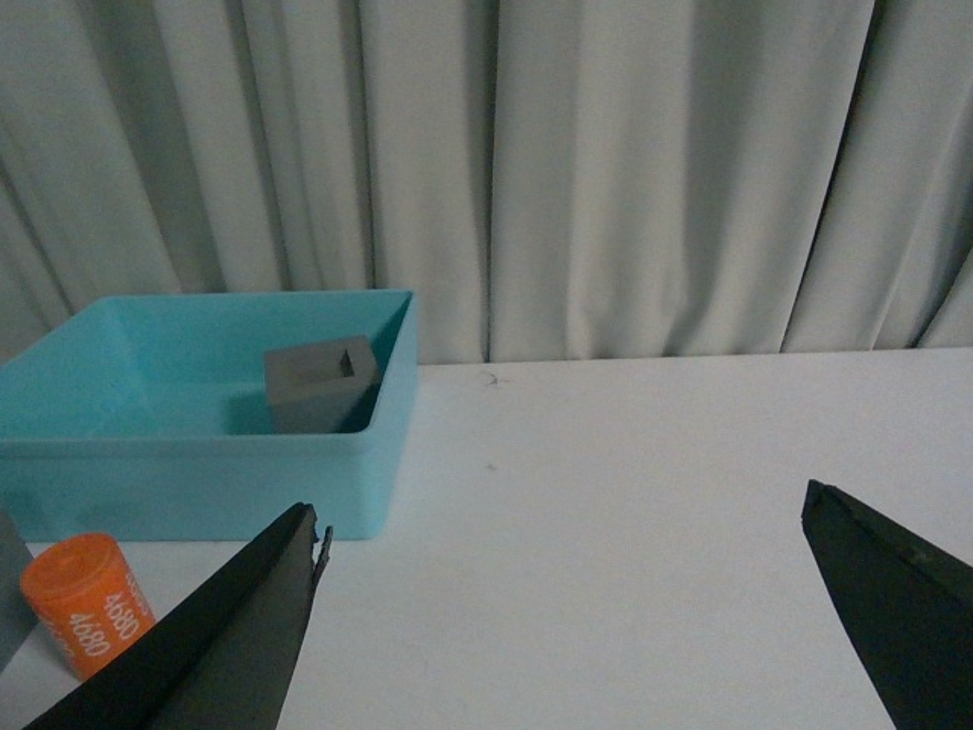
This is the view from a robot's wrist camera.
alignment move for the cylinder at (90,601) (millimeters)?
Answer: 220 mm left, 196 mm down.
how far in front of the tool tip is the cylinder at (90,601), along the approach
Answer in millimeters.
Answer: 139 mm.
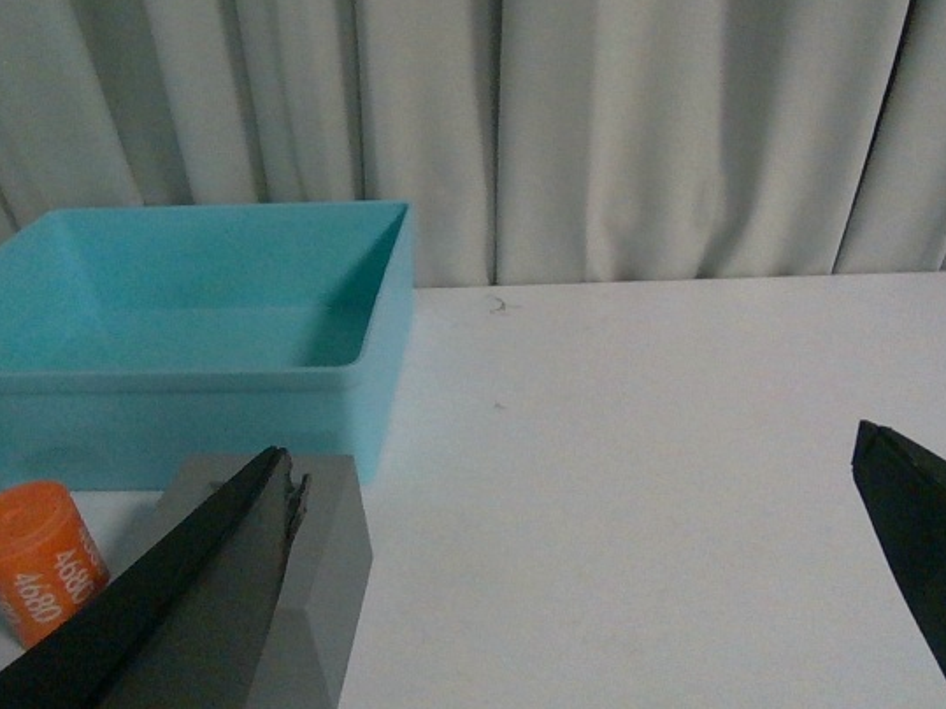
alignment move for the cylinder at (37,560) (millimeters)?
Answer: 218 mm left, 198 mm down.
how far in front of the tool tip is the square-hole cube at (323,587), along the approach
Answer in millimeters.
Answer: 125 mm.
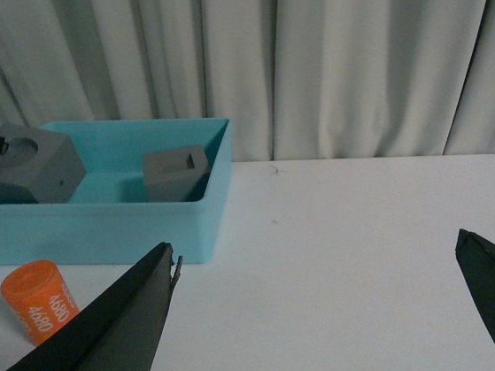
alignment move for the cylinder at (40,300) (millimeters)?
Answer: 221 mm left, 197 mm down.
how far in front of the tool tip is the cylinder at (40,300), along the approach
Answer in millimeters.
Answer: 138 mm.
